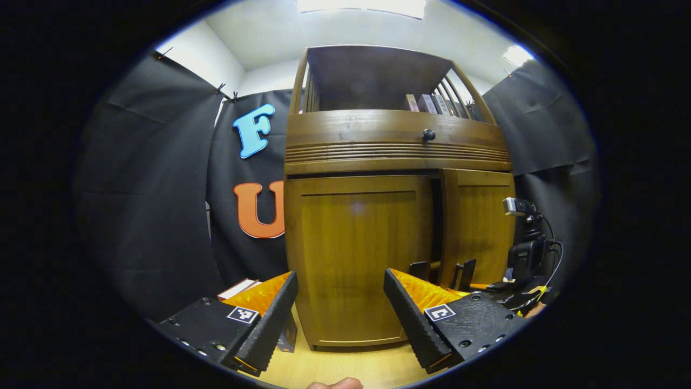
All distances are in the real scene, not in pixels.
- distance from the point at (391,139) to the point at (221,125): 91.5 centimeters
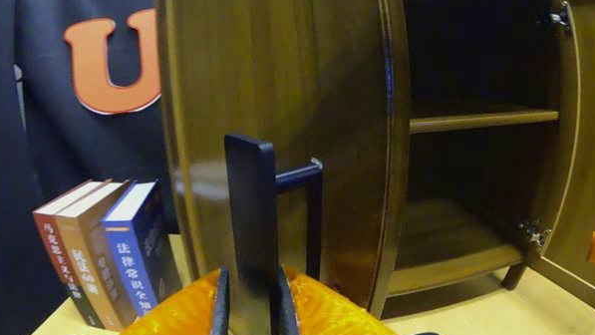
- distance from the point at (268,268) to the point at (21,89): 88.5 centimeters
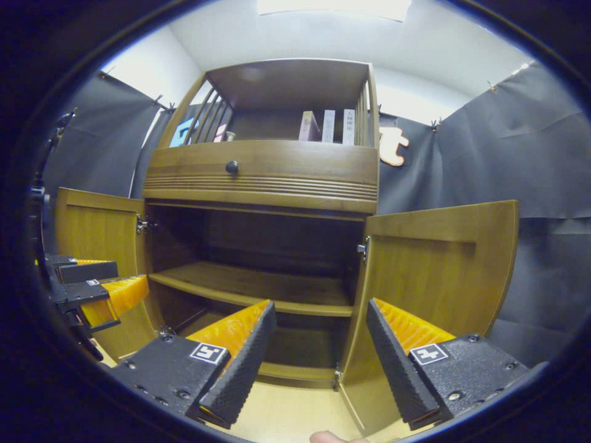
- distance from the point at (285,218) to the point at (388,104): 127.7 centimeters
